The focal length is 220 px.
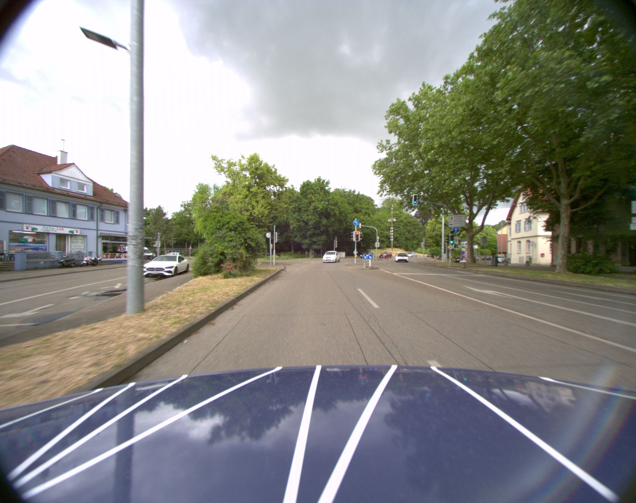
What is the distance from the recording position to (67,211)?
23.3 metres

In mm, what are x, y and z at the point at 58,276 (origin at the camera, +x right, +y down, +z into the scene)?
(-18057, 1530, 15438)

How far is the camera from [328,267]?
21.6 metres

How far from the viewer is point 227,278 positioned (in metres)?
10.9

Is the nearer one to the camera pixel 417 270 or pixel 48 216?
pixel 417 270

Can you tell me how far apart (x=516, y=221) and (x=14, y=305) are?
5653cm

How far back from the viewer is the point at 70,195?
75.5 ft

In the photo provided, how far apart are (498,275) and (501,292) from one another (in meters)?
8.18

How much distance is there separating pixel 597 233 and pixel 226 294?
23.5 meters

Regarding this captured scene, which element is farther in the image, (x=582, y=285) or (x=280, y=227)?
(x=280, y=227)

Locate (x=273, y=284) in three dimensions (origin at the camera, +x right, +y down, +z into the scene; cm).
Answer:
(-229, 155, 1126)

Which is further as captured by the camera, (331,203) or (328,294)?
(331,203)

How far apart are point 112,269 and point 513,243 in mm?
58810

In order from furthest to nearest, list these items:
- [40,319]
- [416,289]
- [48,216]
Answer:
[48,216]
[416,289]
[40,319]

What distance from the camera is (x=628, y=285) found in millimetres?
10545

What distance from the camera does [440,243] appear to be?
45334mm

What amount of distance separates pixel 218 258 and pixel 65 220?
24218 millimetres

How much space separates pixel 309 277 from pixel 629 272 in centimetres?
2368

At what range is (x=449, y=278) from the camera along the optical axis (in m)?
13.3

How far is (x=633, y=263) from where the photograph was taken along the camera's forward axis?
17.2 meters

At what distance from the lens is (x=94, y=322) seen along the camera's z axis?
527 cm

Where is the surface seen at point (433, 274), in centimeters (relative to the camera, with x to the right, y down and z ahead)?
(780, 140, 1527)

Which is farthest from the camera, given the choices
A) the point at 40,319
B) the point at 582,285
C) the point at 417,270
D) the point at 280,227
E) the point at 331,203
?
the point at 280,227
